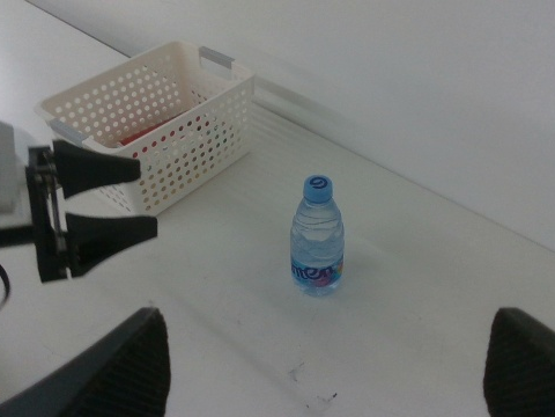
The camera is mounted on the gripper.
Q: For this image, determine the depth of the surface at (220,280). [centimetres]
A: 68.2 centimetres
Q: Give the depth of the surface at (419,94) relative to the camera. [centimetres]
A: 71.7 centimetres
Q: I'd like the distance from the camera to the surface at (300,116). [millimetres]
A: 930 millimetres
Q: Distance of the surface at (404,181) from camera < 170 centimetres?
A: yep
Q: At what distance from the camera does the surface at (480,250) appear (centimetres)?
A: 71.2 centimetres
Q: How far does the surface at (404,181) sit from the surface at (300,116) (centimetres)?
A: 22.7 centimetres
